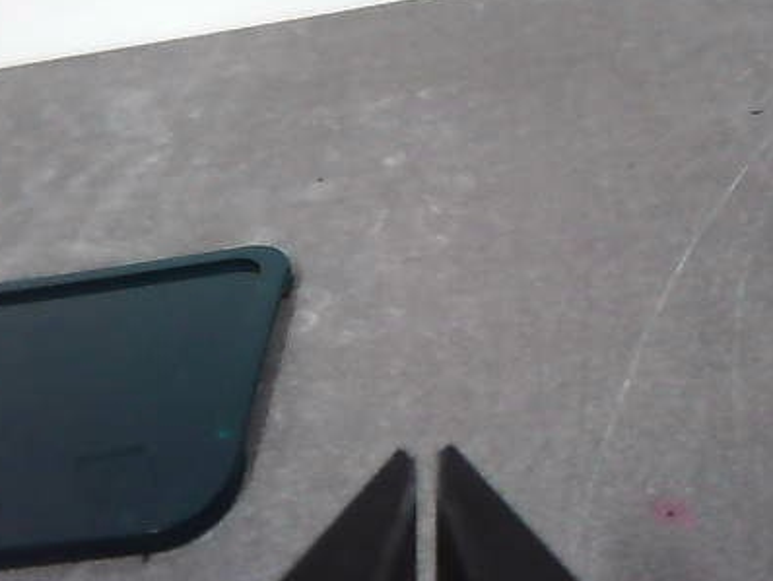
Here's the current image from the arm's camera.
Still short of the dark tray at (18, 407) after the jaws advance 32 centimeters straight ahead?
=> Nope
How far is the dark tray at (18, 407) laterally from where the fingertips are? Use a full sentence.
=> The left/right gap between the gripper fingers and the dark tray at (18, 407) measures 6.1 inches to the left.
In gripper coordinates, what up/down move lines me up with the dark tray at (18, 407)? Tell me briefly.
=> It's 4.0 inches down in the gripper's frame.
